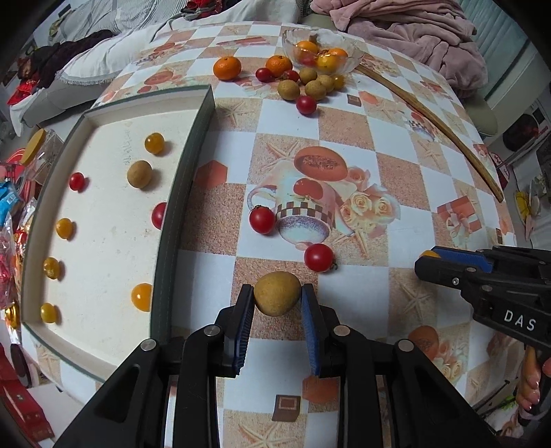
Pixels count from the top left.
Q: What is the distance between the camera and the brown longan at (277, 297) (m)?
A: 0.106 m
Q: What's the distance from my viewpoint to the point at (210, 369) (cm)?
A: 6.1 cm
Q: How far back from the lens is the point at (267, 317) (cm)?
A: 15.2 cm
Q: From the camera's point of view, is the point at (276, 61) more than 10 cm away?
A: Yes
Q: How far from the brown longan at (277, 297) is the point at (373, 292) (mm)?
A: 100 mm
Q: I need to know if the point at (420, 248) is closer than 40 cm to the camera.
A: Yes
